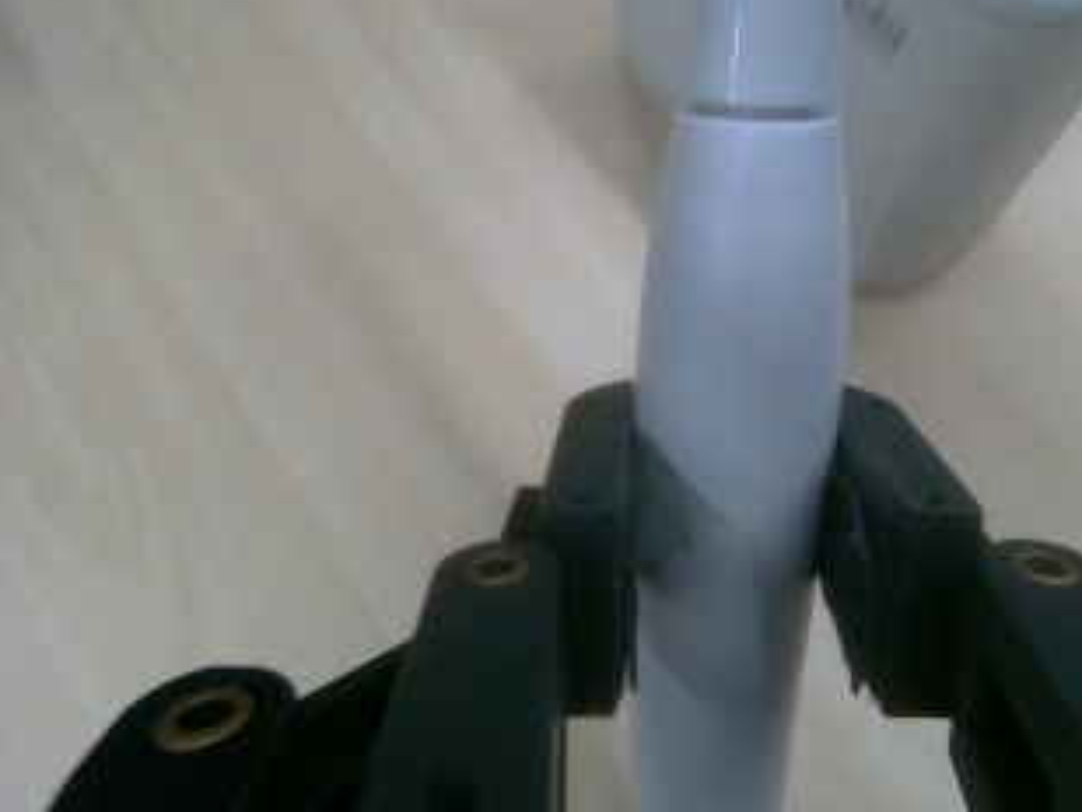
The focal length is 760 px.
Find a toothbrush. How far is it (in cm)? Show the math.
Position in the image: (740, 376)
Endpoints: (635, 386), (838, 397)
Apparent span = sqrt((838 - 635)^2 + (397 - 386)^2) = 203 px
Actual span ≈ 2.3 cm
Distance from the camera = focal length * actual span / apparent span = 760 * 2.3 / 203 = 8.6 cm
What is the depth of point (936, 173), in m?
0.185
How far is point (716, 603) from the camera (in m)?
0.092
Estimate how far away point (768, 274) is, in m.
0.079
